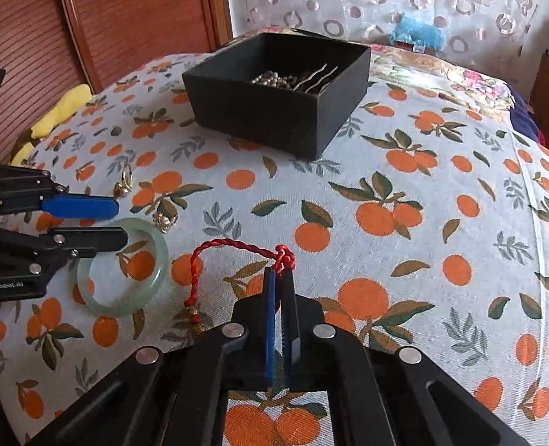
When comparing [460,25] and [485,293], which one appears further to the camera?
[460,25]

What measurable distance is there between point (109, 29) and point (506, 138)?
1111 millimetres

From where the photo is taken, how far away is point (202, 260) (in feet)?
0.53

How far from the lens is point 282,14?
1.67m

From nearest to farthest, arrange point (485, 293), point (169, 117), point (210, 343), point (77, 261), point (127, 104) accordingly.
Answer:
1. point (210, 343)
2. point (485, 293)
3. point (77, 261)
4. point (169, 117)
5. point (127, 104)

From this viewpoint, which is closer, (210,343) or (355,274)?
(210,343)

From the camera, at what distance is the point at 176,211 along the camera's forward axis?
18.4 cm

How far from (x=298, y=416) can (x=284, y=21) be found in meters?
2.30

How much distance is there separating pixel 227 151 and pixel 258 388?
18.6 centimetres

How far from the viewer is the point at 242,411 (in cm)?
10.9

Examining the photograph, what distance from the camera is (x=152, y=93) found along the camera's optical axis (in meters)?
0.31

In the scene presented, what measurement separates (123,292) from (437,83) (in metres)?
1.20

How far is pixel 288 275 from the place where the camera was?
0.11 metres

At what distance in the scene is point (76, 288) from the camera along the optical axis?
0.15 metres

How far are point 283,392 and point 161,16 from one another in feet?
4.11

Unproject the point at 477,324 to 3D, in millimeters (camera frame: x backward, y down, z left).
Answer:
(-117, 60, -114)

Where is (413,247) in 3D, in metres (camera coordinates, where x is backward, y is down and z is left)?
(-0.151, 0.016, -0.084)

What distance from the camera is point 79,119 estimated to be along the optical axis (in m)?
0.31

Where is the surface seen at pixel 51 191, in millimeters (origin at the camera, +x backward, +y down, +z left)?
(-148, -20, 160)

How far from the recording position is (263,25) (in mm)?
1798

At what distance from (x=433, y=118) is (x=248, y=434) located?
11.65 inches

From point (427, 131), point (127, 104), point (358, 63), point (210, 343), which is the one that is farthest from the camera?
point (127, 104)

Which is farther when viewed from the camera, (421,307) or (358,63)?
(358,63)
